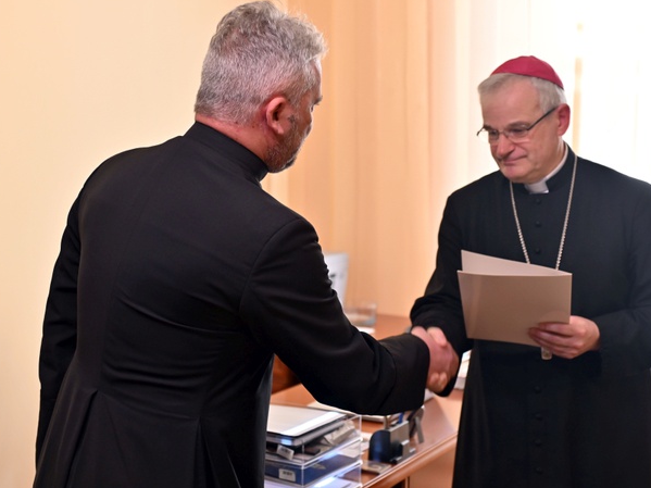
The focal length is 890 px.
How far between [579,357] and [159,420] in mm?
1053

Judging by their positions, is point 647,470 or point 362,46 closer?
point 647,470

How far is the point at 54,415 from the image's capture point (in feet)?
5.93

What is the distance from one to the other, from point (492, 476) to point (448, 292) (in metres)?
0.48

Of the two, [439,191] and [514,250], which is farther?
[439,191]

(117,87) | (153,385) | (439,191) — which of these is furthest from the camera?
(439,191)

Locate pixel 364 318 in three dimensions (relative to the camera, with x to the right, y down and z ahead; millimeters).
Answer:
(181, 346, 4086)

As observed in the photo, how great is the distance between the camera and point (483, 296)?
1.99m

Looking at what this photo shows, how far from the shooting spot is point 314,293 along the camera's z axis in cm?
164

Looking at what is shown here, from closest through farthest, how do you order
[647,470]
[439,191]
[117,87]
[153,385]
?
[153,385]
[647,470]
[117,87]
[439,191]

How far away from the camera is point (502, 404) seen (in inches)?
86.6

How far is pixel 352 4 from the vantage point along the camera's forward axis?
4.28m

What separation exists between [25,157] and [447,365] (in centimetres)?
166

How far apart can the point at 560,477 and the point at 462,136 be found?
2.24m

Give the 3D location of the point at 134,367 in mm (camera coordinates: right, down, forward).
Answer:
(-350, 227, 1636)

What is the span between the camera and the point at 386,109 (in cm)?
425

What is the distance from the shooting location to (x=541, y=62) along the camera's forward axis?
2.22 m

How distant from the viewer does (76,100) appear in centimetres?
317

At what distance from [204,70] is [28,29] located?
148cm

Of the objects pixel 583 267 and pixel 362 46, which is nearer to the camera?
pixel 583 267

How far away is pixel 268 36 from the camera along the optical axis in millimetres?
1691

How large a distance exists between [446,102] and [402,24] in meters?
0.43

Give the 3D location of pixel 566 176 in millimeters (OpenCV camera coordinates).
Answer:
(620, -173, 2259)
